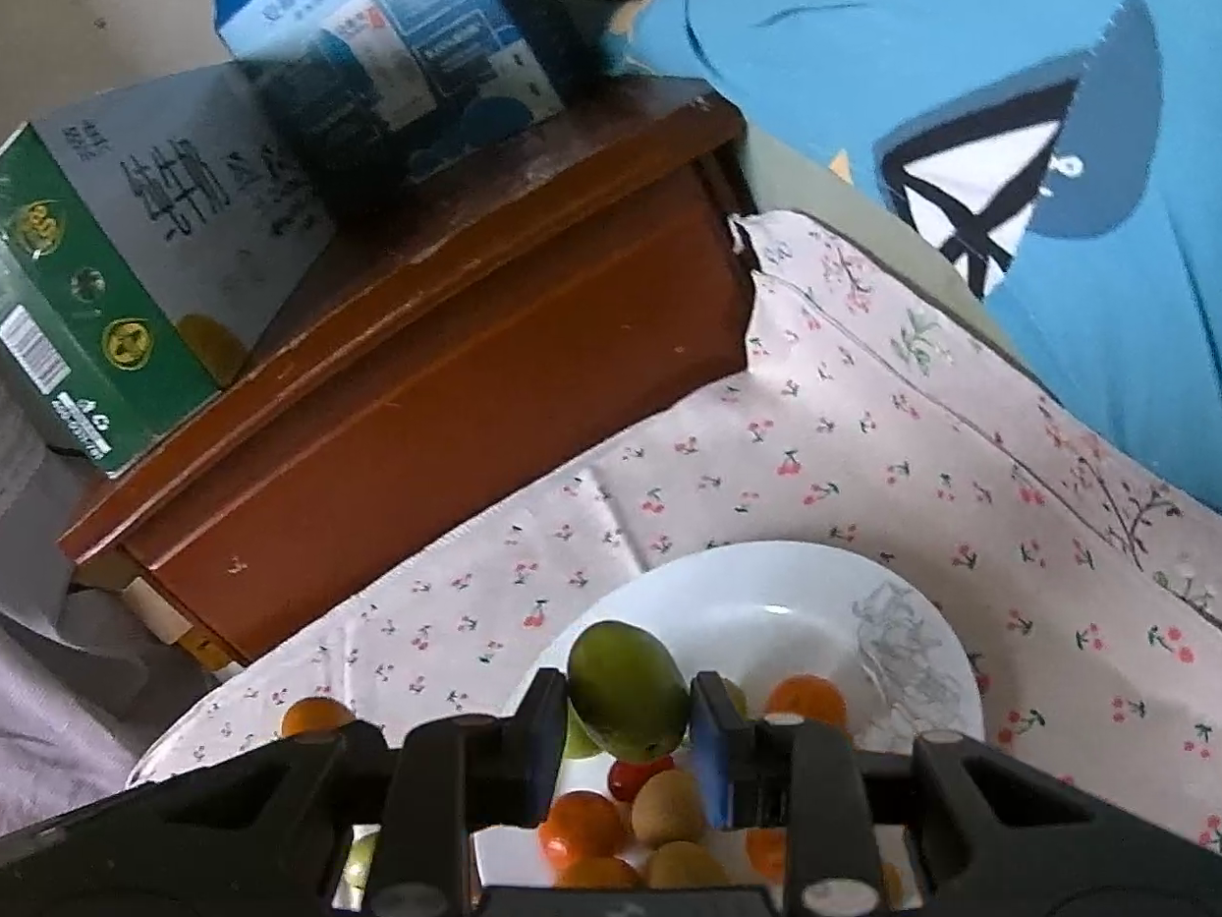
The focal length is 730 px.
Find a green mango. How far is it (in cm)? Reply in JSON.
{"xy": [631, 691], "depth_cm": 12.8}
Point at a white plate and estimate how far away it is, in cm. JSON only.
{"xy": [790, 611], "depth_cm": 29.9}
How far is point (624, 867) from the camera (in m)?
0.226
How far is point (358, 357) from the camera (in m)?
0.364
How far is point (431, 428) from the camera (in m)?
0.415
